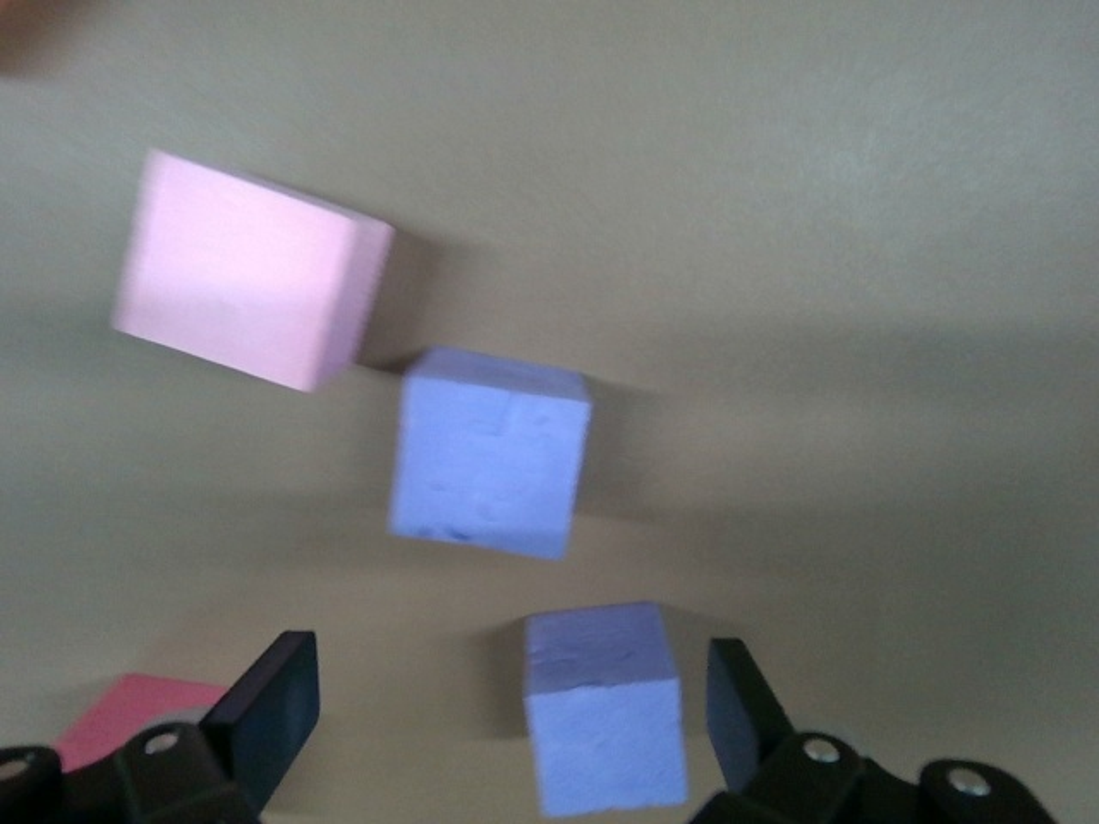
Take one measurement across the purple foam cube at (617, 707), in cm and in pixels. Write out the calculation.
Real size: about 5.8 cm
Opposite edges: (527, 717), (679, 701)
Size in pixels = sqrt((679 - 527)^2 + (717 - 701)^2) = 153 px
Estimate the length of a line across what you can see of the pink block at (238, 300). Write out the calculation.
Real size: about 5.9 cm
Opposite edges: (219, 363), (273, 187)
Size in pixels = sqrt((273 - 219)^2 + (363 - 187)^2) = 184 px
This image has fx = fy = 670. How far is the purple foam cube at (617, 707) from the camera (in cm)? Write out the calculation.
Depth = focal length * real size / size in pixels = 670 * 5.8 / 153 = 25.4 cm
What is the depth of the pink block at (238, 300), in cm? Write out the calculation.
Depth = focal length * real size / size in pixels = 670 * 5.9 / 184 = 21.5 cm
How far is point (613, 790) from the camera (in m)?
0.263
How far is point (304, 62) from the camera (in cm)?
24.8
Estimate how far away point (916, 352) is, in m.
0.281
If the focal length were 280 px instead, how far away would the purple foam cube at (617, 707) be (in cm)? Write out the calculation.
Depth = focal length * real size / size in pixels = 280 * 5.8 / 153 = 10.6 cm
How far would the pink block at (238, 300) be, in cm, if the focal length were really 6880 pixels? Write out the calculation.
Depth = focal length * real size / size in pixels = 6880 * 5.9 / 184 = 220.6 cm
